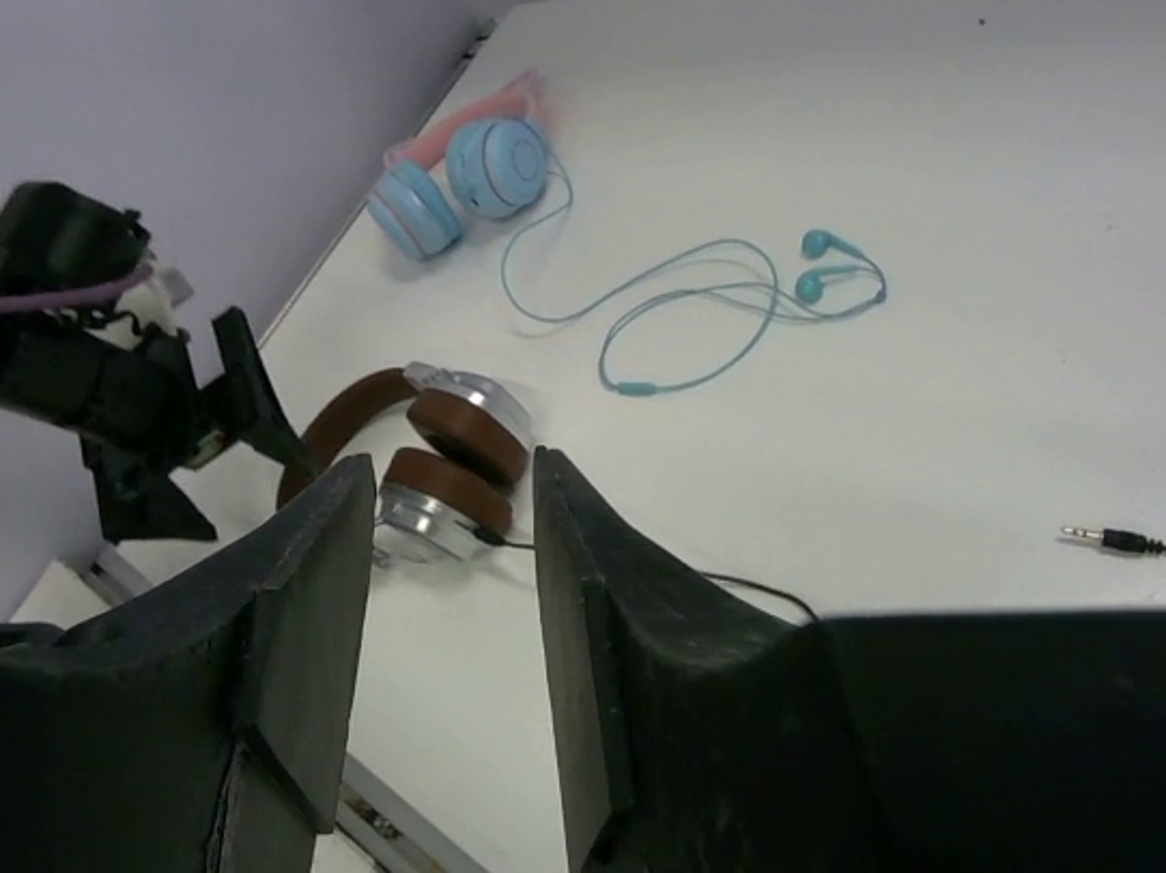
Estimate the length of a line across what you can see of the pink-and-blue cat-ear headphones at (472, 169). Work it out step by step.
Physical size ≈ 15.4 cm
Edge pixels: (377, 222), (543, 131)
Apparent size = √((543 − 377)² + (222 − 131)²) = 189 px
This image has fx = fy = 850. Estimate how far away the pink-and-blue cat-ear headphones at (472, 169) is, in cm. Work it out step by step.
Distance from the camera = focal length × physical size / apparent size = 850 × 15.4 / 189 = 69.3 cm
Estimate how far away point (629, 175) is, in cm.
66.6
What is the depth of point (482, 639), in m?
0.493
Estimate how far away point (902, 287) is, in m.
0.482
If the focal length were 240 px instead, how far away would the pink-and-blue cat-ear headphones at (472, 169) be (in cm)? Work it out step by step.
Distance from the camera = focal length × physical size / apparent size = 240 × 15.4 / 189 = 19.6 cm
